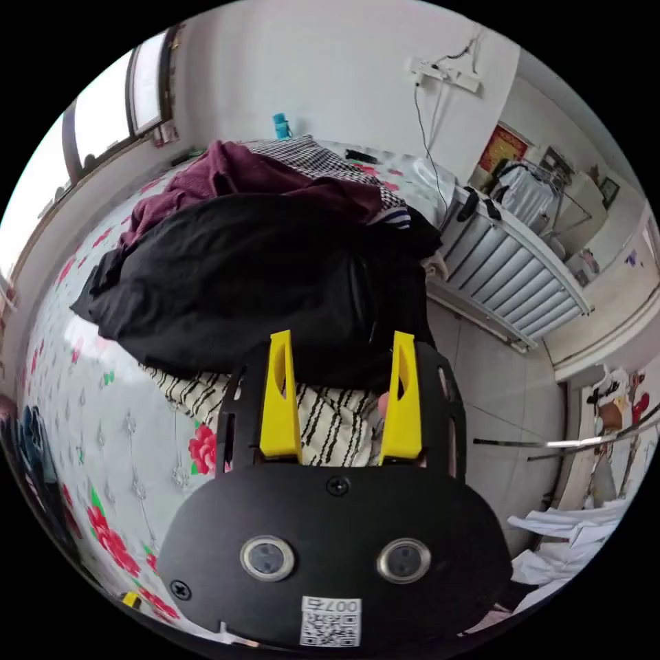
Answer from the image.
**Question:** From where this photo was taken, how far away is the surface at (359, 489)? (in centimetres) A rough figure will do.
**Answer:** 4 centimetres from the camera.

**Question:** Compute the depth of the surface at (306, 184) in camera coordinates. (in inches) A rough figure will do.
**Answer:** Roughly 10 inches.

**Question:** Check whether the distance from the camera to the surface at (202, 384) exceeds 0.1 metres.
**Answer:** Yes.

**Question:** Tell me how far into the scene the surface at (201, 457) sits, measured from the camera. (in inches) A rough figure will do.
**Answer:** Close to 9 inches.

